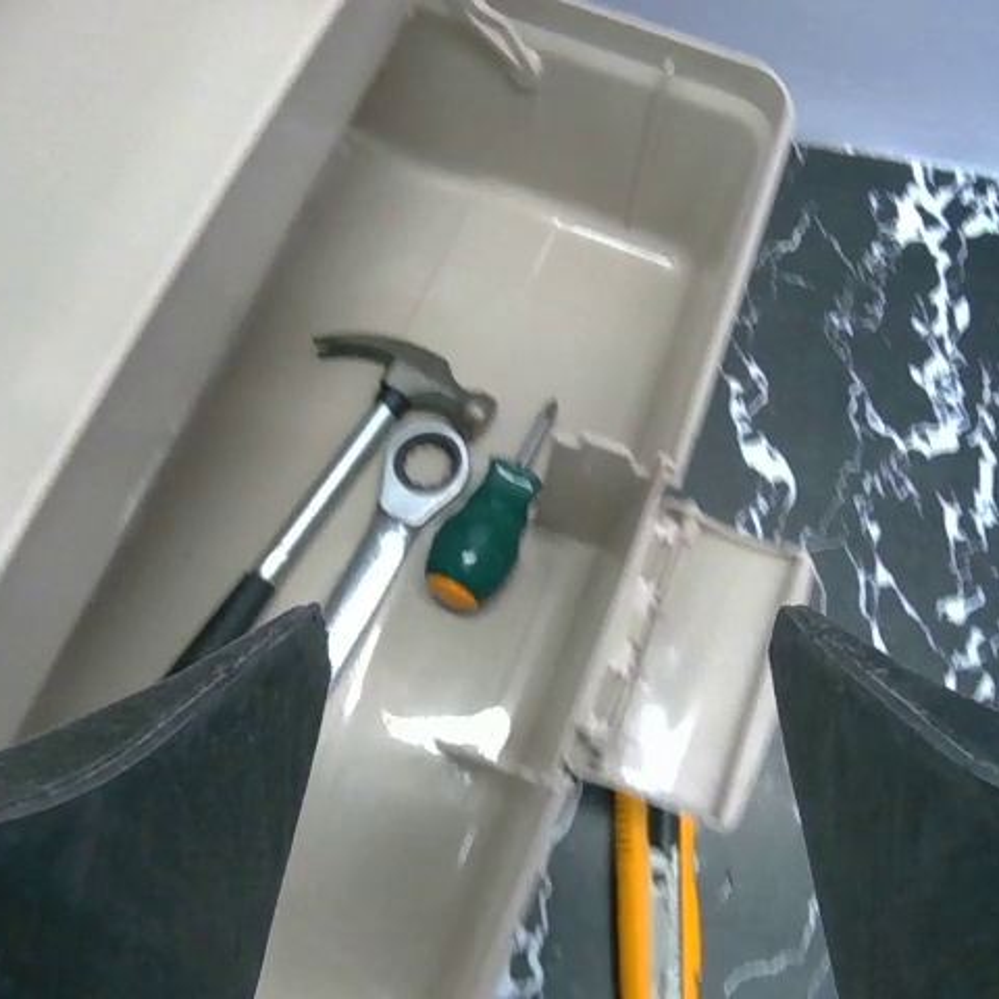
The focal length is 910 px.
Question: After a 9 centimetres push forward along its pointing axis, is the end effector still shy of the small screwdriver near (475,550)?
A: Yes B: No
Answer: A

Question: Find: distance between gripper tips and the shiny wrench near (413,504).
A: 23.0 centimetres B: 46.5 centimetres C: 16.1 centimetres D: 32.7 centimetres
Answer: A

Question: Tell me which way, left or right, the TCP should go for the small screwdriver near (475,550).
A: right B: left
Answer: B

